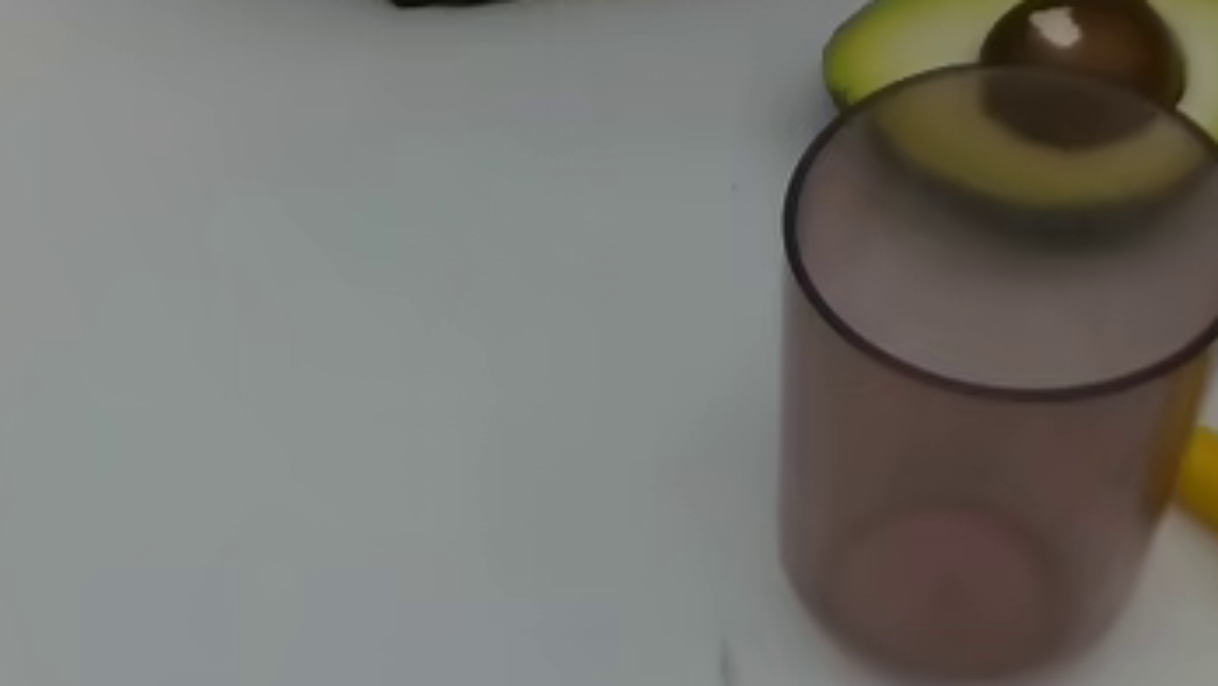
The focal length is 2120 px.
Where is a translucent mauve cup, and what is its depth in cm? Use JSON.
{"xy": [1009, 428], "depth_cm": 30.3}
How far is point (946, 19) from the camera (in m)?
0.437
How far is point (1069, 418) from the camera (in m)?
0.300
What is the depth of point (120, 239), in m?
0.446
